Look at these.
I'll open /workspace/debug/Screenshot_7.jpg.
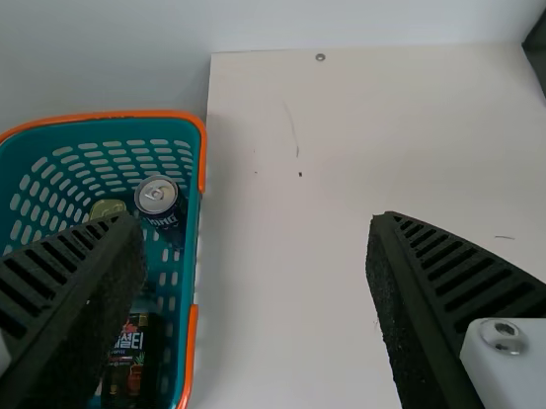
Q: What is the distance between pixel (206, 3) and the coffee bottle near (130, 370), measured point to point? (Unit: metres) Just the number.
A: 0.487
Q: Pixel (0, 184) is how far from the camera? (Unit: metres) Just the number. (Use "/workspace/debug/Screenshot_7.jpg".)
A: 0.469
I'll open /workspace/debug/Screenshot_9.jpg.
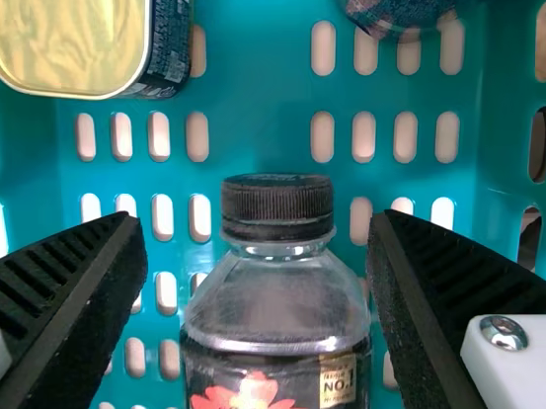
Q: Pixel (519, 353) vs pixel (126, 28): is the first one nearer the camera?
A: Yep.
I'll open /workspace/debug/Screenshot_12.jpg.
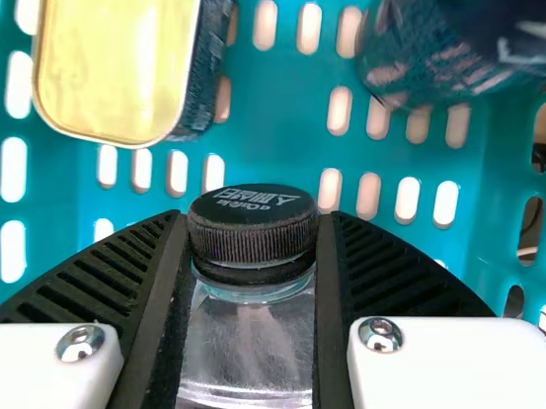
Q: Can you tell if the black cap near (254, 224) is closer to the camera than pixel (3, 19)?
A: Yep.
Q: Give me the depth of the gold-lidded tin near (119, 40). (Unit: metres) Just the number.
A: 0.130
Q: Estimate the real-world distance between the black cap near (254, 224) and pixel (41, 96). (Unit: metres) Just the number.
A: 0.093
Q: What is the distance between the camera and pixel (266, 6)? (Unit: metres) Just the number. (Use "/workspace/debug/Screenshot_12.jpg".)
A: 0.171
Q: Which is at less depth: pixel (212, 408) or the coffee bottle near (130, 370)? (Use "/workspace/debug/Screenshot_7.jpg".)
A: pixel (212, 408)
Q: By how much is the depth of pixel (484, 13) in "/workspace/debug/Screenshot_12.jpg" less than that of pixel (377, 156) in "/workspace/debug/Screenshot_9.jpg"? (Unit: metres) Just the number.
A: 0.107
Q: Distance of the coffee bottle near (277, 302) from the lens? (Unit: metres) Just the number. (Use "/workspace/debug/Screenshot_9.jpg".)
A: 0.120
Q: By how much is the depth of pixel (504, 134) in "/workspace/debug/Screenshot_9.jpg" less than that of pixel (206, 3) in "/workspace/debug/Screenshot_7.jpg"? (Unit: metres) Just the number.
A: 0.370
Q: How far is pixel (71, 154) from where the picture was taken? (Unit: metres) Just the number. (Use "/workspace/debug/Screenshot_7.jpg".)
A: 0.549
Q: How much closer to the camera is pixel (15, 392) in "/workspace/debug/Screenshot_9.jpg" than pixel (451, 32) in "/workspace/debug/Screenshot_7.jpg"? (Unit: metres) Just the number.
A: 0.496
